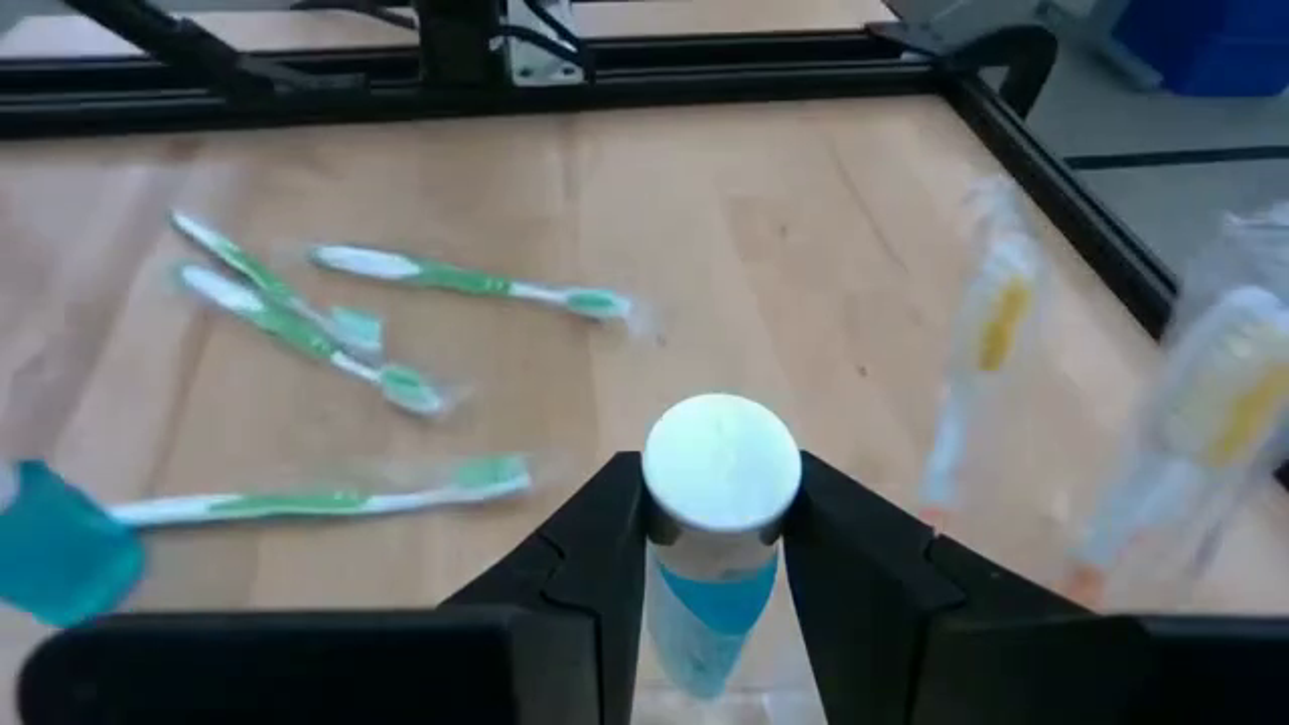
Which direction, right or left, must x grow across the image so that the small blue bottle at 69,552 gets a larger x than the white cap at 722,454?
Left
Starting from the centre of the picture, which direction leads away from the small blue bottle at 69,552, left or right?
Right
